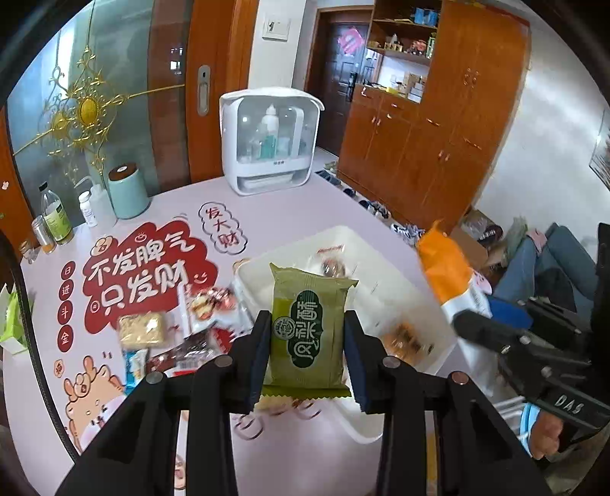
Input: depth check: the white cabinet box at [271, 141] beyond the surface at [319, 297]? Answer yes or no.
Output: yes
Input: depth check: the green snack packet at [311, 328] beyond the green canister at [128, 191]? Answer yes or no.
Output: no
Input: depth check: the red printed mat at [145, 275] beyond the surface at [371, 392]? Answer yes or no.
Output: yes
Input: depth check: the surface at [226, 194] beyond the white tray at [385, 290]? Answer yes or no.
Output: yes
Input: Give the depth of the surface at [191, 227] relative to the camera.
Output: 20.5 in
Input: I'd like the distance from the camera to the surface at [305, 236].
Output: 21.8 in
